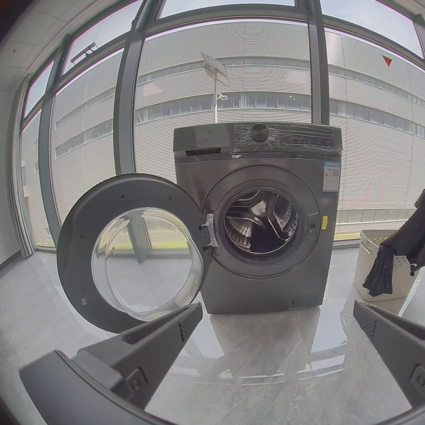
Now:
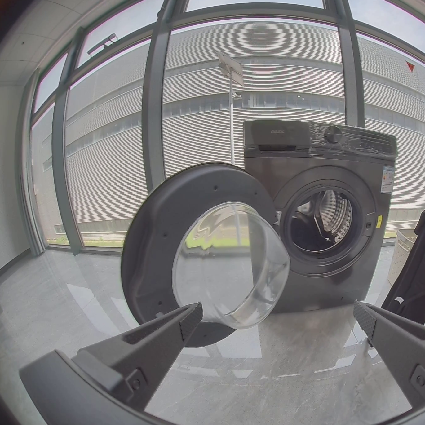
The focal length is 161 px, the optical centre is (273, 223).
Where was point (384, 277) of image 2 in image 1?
[350, 280]
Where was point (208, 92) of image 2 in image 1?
[174, 96]
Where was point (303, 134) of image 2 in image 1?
[227, 135]
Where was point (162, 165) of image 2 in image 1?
[133, 168]
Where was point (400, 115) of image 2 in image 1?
[374, 110]
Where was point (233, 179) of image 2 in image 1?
[141, 187]
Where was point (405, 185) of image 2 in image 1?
[380, 184]
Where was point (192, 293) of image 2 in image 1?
[108, 285]
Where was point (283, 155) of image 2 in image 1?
[209, 158]
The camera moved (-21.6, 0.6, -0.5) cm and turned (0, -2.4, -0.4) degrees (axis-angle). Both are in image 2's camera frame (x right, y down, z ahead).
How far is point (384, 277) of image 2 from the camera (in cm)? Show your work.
Same point in image 1: (350, 280)
Lens distortion: too large to triangulate
Depth ≈ 95.5 cm
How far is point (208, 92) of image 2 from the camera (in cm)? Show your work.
Same point in image 1: (174, 96)
Lens distortion: too large to triangulate
Depth ≈ 91.4 cm
